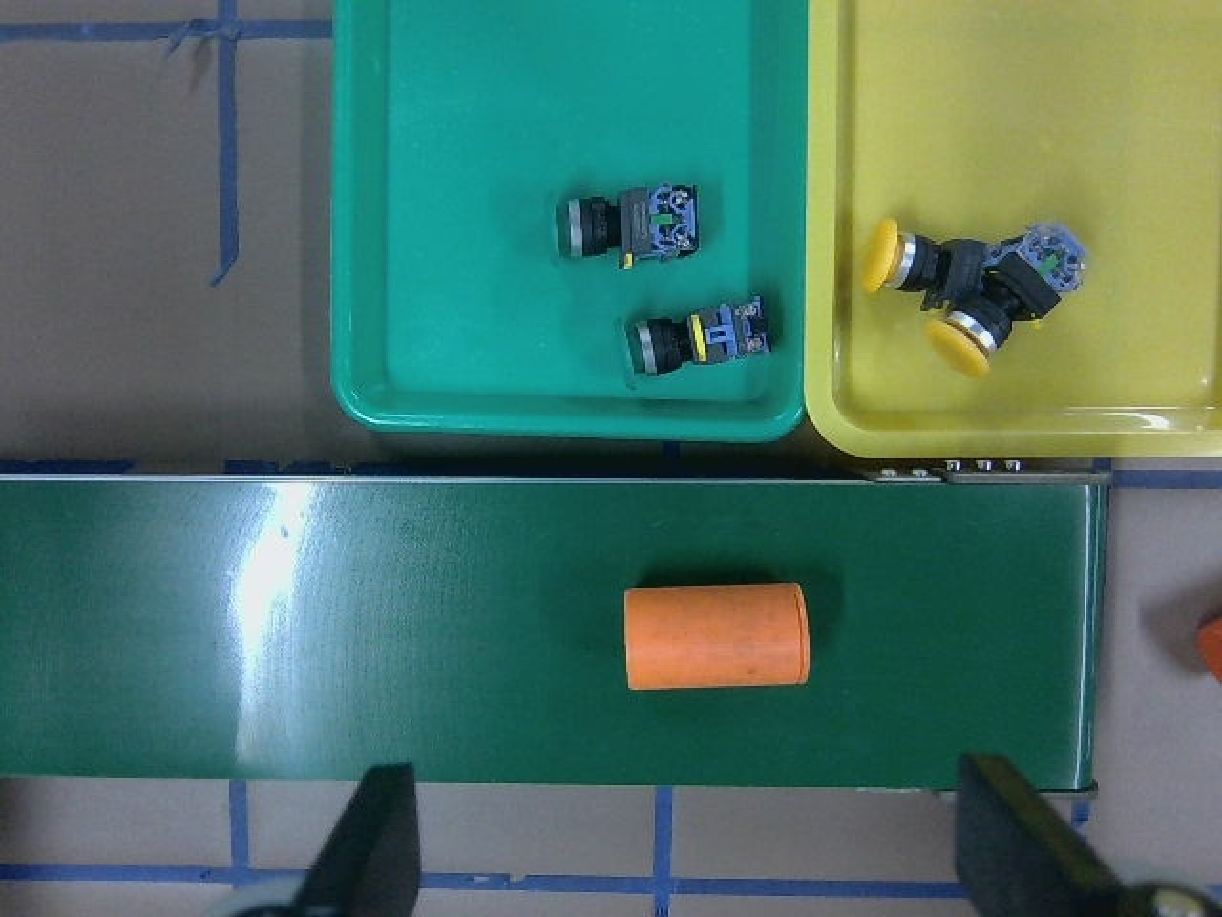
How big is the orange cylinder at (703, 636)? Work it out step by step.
True size ≈ 8.3 cm
Edges: (625, 639), (808, 633)
Size in the image = sqrt((808 - 625)^2 + (639 - 633)^2) = 183 px
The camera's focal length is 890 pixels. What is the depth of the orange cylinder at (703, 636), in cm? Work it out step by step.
Depth = focal length * true size / size in the image = 890 * 8.3 / 183 = 40.4 cm
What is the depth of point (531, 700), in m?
0.433
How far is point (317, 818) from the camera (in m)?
0.513
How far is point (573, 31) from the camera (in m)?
0.472
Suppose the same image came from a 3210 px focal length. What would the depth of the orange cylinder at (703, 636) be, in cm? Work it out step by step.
Depth = focal length * true size / size in the image = 3210 * 8.3 / 183 = 145.6 cm
